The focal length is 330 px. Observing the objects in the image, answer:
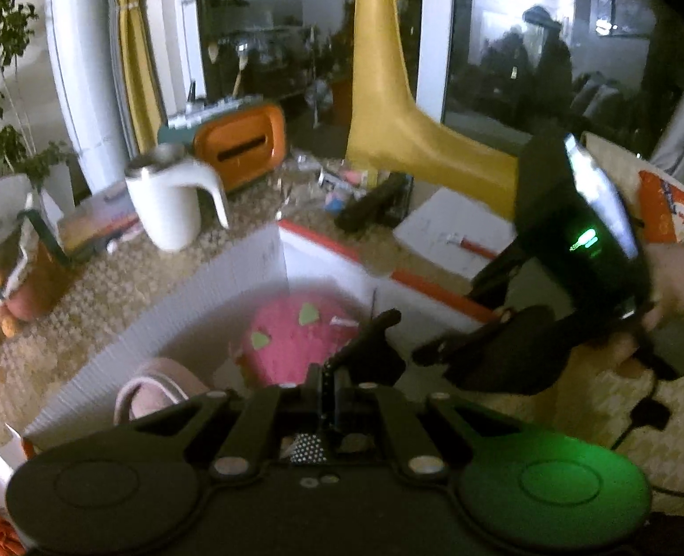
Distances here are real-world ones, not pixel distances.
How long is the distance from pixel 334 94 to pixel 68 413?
2835mm

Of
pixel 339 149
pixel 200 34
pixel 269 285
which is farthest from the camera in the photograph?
pixel 339 149

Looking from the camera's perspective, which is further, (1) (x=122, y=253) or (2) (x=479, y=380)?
(1) (x=122, y=253)

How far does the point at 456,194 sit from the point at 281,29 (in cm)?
288.4

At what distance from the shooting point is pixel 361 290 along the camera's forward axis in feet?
0.86

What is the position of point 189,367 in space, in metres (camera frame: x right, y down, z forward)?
(-0.126, 0.073, 0.246)

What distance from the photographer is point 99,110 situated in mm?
1093

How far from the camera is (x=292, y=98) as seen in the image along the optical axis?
97.44 inches

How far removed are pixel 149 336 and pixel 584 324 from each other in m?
0.26

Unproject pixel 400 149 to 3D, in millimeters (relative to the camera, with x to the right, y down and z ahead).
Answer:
(168, -367, 881)

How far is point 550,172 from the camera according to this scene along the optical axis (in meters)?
0.11

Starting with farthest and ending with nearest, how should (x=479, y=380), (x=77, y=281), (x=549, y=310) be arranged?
(x=77, y=281) > (x=479, y=380) > (x=549, y=310)

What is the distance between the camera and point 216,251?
425 mm

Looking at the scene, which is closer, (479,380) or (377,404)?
(377,404)

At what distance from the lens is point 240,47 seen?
204.5 centimetres

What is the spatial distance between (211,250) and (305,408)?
0.38 meters

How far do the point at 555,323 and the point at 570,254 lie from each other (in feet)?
0.14

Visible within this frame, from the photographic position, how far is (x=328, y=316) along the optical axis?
0.802ft

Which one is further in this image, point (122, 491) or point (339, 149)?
point (339, 149)

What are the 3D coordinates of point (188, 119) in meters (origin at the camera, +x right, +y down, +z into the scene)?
(-0.232, -0.248, 0.428)

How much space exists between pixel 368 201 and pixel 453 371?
0.32 metres

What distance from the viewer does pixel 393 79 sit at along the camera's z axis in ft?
2.60

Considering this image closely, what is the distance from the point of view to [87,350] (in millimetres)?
298
